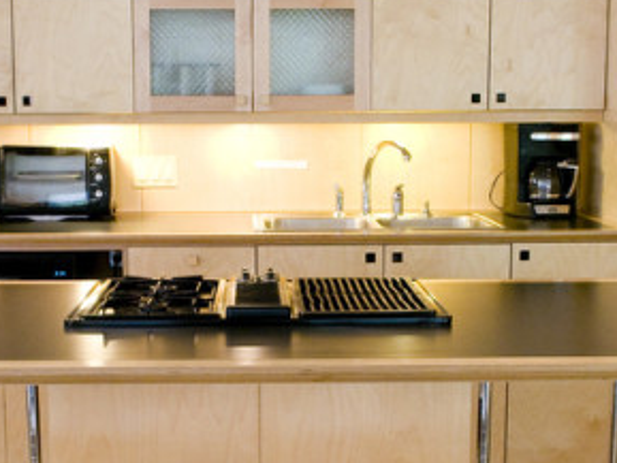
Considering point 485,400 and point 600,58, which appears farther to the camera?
point 600,58

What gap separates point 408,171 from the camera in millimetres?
5376

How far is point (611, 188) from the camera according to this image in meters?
4.96

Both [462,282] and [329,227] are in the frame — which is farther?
[329,227]

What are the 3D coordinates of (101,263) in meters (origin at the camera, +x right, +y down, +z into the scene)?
(-0.71, 0.11, 4.68)

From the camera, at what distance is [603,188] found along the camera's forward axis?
5073 mm

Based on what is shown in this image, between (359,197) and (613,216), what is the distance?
3.32 ft

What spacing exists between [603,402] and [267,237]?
4.28 ft

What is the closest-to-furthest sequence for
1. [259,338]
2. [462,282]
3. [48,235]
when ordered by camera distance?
[259,338] < [462,282] < [48,235]

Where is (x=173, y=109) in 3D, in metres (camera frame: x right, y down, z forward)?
(-0.48, -0.43, 4.91)

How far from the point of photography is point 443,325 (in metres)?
2.69

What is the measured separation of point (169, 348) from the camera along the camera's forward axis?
2.47 metres

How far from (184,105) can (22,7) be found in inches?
26.0

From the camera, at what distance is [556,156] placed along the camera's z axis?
16.9 ft

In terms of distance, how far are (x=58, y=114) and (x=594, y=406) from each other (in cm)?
216

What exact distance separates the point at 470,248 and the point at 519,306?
1.76 metres

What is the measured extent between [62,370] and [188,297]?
0.60m

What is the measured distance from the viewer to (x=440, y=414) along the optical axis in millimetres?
2820

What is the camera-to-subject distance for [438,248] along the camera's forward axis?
4693 mm

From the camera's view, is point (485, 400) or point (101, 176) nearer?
point (485, 400)

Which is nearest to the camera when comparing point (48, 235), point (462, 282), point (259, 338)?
point (259, 338)

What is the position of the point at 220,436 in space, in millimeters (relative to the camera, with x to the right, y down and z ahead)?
(-182, 425, 2804)

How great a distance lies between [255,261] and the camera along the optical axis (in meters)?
4.69
